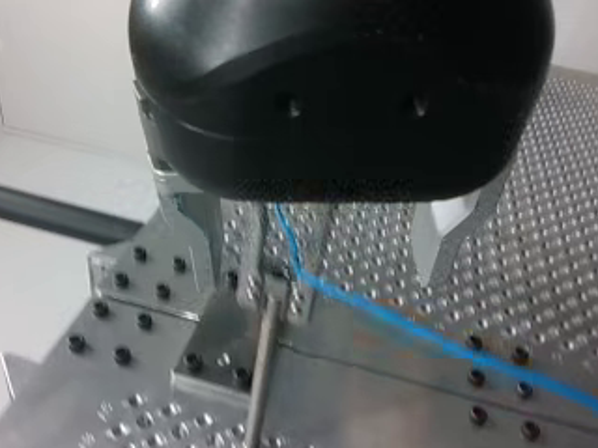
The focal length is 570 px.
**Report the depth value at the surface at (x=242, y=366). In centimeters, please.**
34.2 cm.

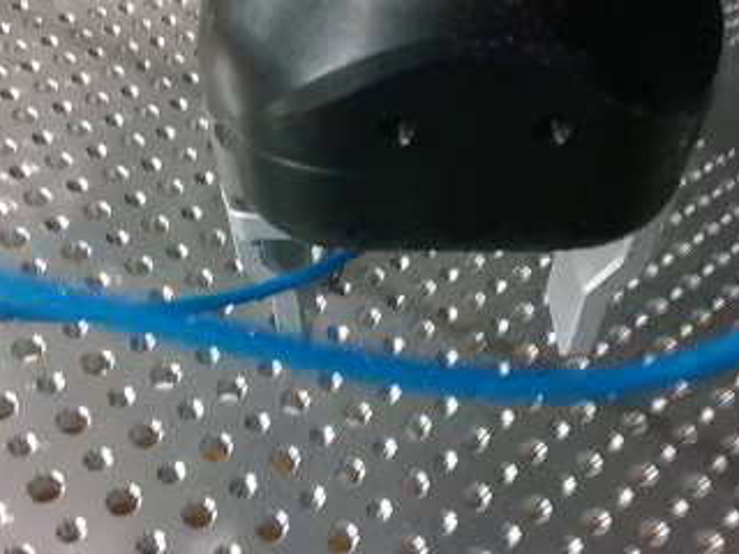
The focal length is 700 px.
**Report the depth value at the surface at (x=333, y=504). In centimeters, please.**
20.4 cm.

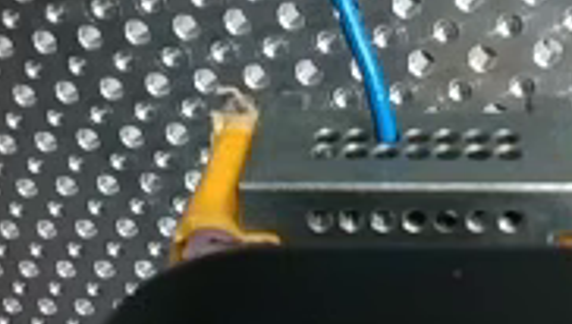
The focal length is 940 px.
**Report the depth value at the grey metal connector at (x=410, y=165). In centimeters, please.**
11.6 cm.

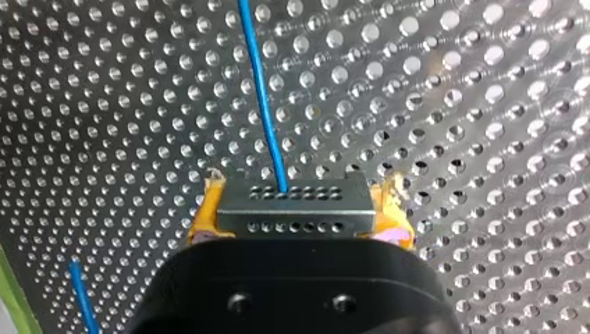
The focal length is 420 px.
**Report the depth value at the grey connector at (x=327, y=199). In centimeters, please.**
11.8 cm.

